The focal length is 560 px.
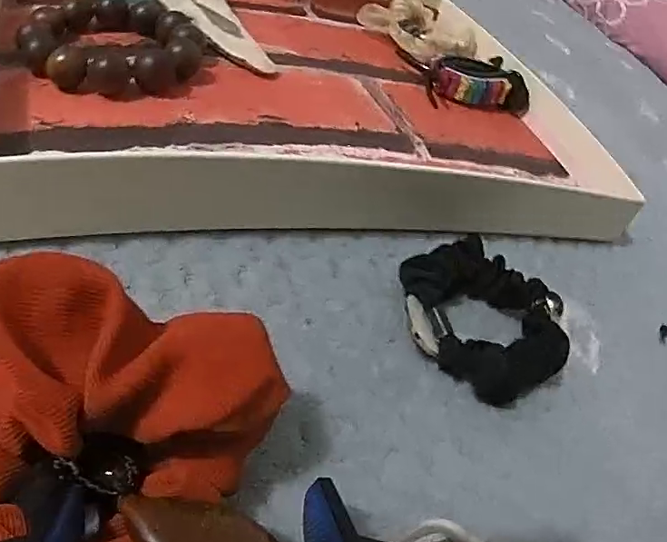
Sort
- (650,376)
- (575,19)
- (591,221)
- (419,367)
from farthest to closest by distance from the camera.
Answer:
(575,19) > (591,221) > (650,376) > (419,367)

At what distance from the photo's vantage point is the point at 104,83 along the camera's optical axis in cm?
22.1

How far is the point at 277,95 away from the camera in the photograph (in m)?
0.270

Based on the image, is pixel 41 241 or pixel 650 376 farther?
pixel 650 376

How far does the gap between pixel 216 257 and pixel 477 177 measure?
0.107m

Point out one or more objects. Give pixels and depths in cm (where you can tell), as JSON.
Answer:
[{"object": "wooden bead bracelet", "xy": [110, 47]}, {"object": "cream tray", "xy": [282, 197], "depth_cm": 19.1}, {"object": "rainbow bracelet", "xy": [474, 82]}, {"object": "black scrunchie bracelet", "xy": [491, 332]}, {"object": "orange scrunchie", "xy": [93, 433], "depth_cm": 10.3}, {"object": "beige scrunchie", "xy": [419, 20], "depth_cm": 38.7}]

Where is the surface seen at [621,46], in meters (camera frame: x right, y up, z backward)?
(0.537, 0.410, -0.859)

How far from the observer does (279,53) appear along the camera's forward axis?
0.307 meters

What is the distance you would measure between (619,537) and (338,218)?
0.521 feet

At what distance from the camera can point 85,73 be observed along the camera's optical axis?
0.719 feet

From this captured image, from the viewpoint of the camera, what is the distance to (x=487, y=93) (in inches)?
13.56

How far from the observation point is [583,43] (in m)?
0.671

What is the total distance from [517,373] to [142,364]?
131 millimetres

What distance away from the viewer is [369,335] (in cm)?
18.8

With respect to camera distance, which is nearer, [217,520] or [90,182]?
[217,520]

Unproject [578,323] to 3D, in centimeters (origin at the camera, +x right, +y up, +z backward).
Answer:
(11.5, -2.0, -24.3)

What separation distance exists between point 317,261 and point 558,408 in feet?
0.356

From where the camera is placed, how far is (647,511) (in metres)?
0.185
